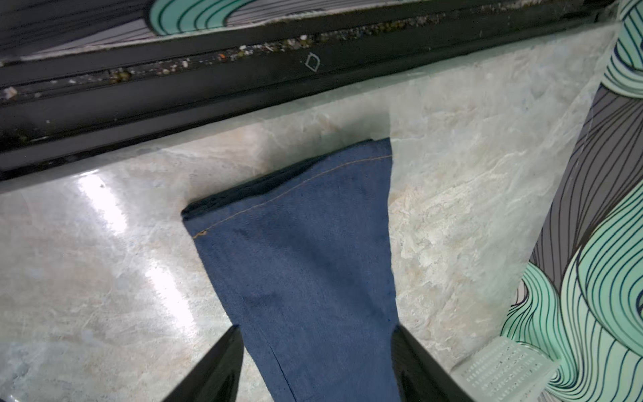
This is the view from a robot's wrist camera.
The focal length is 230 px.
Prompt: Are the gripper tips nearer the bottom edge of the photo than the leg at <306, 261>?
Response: yes

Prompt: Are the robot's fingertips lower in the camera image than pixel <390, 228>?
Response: yes

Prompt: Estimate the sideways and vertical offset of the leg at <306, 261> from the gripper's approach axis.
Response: left 1.0 centimeters; down 4.4 centimeters

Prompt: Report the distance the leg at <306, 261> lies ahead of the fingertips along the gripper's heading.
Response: 9.5 centimeters

